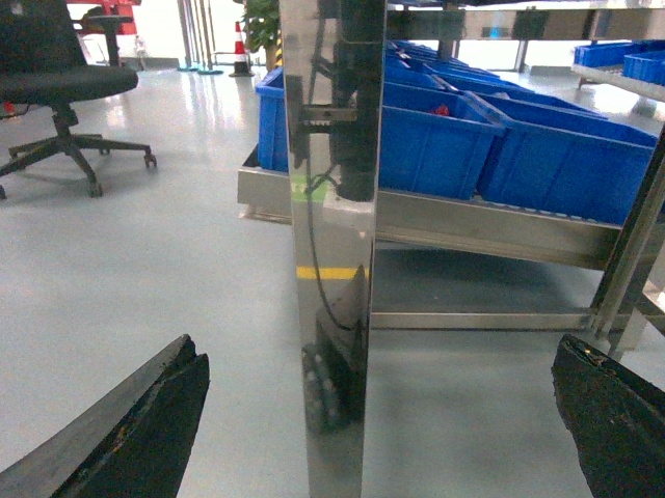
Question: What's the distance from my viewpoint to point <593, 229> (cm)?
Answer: About 85.1 centimetres from the camera.

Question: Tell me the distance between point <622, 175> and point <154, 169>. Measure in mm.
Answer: I'd say 1790 millimetres.

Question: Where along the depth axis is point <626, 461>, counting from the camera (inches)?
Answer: Approximately 3.1 inches.

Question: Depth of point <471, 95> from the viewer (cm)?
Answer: The camera is 101.7 centimetres from point <471, 95>.

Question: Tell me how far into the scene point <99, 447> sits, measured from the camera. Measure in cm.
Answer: 6.5 centimetres from the camera.

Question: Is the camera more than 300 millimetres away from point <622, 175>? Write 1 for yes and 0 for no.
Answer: 1

